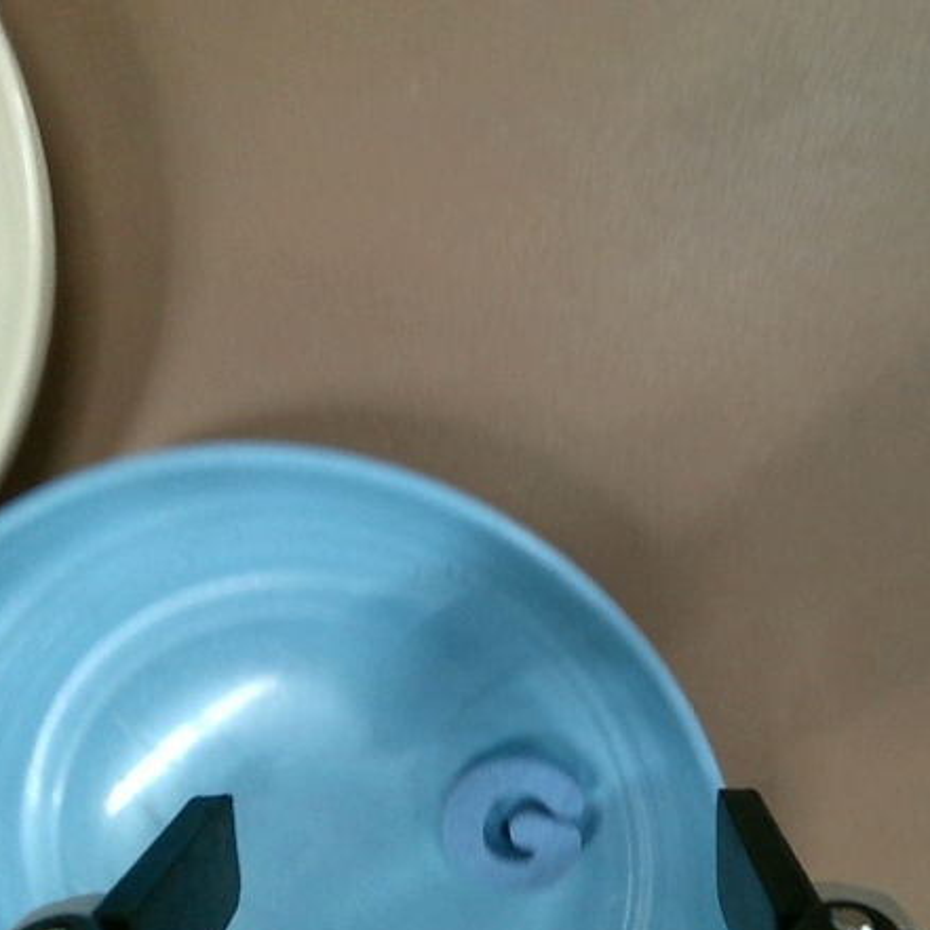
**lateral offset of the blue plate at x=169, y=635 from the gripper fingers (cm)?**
7.2 cm left

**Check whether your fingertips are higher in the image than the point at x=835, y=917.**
yes

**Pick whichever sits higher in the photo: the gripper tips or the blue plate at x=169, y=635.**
the blue plate at x=169, y=635

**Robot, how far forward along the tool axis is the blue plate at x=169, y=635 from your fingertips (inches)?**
approximately 1.1 in

